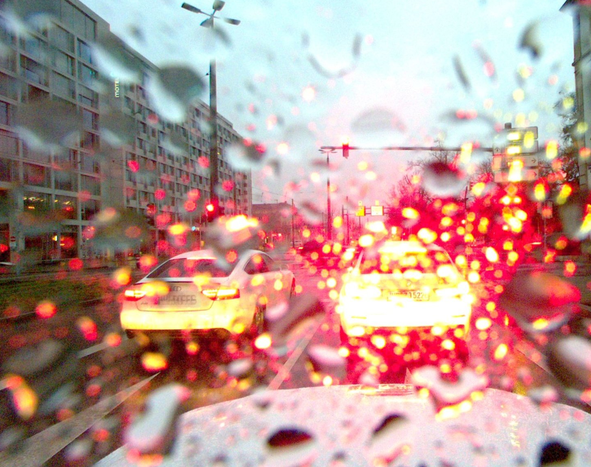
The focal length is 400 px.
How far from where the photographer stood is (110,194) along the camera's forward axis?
65.7 meters

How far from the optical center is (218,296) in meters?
5.36

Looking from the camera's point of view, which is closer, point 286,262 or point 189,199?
point 286,262

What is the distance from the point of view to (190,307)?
561 centimetres

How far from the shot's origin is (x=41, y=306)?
1043 cm

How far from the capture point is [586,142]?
15.6 meters

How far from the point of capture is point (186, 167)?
8467cm

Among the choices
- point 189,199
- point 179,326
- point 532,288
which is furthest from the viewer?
point 189,199

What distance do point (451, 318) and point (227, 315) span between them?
2.95 m

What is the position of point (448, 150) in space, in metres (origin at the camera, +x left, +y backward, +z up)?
(-6.50, -15.74, 3.46)

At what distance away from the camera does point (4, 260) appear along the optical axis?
46.3 m

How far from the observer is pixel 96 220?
66.7m

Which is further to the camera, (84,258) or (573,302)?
(84,258)

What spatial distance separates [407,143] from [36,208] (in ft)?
79.8

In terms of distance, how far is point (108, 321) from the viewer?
578 centimetres

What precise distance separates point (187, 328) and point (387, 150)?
348 cm

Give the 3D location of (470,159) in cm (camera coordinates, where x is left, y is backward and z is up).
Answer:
(-734, -1544, 304)

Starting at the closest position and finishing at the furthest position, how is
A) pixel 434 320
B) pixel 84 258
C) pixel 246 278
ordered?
pixel 434 320 → pixel 246 278 → pixel 84 258

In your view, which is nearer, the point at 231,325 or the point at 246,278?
the point at 231,325

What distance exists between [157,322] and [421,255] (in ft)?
11.6

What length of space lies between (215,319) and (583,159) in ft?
49.0

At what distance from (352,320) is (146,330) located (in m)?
2.69

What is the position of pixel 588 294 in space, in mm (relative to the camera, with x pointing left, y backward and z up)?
(-6792, -8012, -1405)
